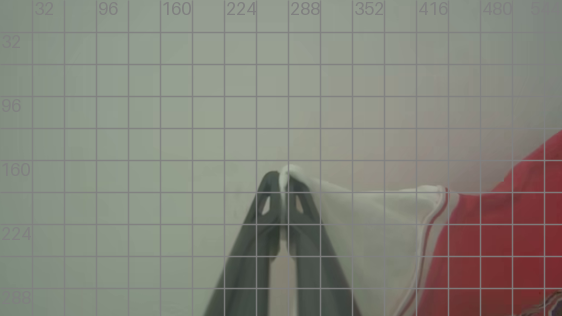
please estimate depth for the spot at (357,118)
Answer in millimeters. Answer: 275 mm
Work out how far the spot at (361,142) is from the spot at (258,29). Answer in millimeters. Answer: 152 mm
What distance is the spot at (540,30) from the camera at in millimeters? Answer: 284 mm
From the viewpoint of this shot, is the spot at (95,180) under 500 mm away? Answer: Yes
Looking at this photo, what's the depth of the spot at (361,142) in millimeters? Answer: 279 mm
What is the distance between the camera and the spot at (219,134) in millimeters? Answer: 264 mm
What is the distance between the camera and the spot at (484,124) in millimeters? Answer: 291 mm
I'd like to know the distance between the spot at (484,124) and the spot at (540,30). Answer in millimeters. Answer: 129 mm
